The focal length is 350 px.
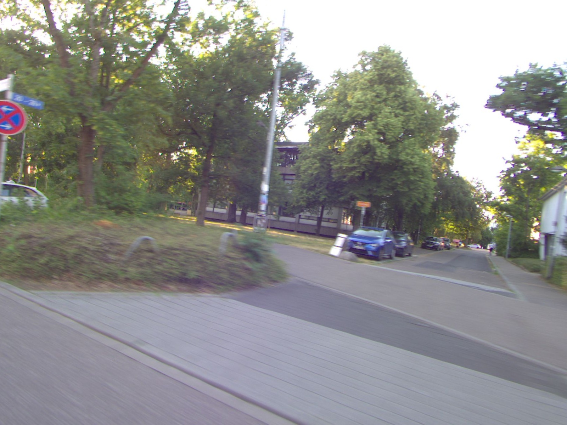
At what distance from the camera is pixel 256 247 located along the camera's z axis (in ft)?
23.3

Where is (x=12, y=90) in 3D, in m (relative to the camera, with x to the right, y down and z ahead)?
(-11.30, -4.90, 14.35)

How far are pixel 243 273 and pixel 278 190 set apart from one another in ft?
40.5

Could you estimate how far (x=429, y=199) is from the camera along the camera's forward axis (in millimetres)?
28989

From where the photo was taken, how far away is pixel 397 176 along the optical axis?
25975 mm

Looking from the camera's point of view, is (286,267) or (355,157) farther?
(355,157)

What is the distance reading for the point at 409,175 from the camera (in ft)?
86.3

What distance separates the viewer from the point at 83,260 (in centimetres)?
587

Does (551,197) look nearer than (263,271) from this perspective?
No

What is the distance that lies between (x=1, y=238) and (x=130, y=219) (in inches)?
172

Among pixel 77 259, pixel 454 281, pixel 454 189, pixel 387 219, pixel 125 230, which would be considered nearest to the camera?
pixel 77 259

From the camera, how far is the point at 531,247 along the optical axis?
37763 millimetres

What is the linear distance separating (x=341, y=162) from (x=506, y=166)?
22854mm

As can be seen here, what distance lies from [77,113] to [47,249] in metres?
4.76

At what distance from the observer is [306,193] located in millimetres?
30161

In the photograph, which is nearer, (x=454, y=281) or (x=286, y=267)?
(x=286, y=267)

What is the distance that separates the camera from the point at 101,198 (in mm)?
10543

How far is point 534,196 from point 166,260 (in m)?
46.8

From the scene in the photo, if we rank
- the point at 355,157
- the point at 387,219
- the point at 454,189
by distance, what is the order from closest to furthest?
the point at 355,157, the point at 454,189, the point at 387,219

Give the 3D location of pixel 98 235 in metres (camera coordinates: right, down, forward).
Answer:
(-3.70, 0.44, 6.86)

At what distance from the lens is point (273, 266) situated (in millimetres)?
7637

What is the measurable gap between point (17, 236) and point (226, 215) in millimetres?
48063

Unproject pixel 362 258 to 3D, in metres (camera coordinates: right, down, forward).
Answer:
(3.45, 1.92, 15.35)
